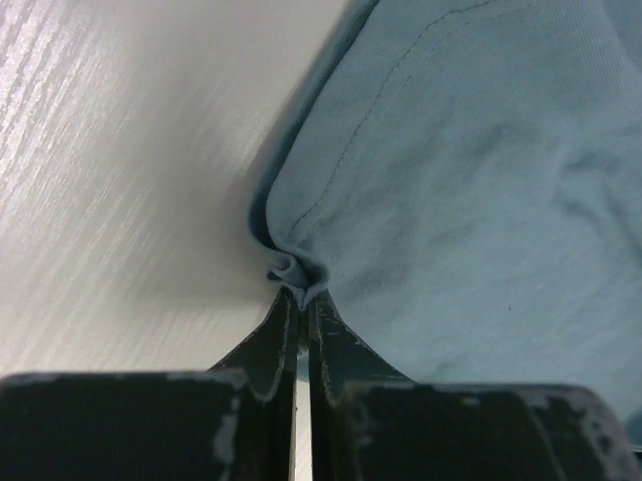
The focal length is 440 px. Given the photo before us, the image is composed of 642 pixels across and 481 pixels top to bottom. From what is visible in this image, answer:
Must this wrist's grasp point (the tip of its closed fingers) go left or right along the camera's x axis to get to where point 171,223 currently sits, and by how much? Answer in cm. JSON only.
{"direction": "left", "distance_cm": 3.8}

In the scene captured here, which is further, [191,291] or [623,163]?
[623,163]

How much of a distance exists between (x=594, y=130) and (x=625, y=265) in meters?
0.085

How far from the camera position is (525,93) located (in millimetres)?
154

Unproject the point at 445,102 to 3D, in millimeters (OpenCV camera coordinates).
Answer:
(41, -46, 145)

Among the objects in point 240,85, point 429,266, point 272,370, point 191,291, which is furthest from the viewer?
point 429,266

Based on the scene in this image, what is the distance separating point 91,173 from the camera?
11.1 cm

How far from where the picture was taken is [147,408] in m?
0.032

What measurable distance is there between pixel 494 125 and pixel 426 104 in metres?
0.030

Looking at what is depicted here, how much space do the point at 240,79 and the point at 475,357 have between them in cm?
16.6

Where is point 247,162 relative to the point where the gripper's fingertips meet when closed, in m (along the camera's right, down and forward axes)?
(-0.015, -0.041, -0.024)

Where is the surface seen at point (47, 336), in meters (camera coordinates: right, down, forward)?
(-0.081, 0.028, 0.125)

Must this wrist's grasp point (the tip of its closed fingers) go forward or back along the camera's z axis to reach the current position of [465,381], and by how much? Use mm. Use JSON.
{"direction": "forward", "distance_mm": 66}

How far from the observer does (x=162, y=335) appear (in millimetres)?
140

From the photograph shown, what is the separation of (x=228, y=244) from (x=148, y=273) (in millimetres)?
25

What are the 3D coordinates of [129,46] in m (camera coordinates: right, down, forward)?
(-0.045, -0.046, 0.101)

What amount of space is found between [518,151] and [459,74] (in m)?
0.040

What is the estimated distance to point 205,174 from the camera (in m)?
0.122

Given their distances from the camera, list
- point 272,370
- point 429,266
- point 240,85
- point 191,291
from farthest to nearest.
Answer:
1. point 429,266
2. point 191,291
3. point 240,85
4. point 272,370

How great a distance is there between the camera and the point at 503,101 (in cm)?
15.2

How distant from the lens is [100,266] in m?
0.122

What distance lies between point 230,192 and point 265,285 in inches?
1.41

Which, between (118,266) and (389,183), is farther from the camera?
(389,183)

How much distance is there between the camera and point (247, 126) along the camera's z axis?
0.120 metres

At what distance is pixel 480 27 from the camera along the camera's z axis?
139 mm

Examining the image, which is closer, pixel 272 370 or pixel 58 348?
pixel 272 370

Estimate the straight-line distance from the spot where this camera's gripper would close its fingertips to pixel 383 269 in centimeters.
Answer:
3.4
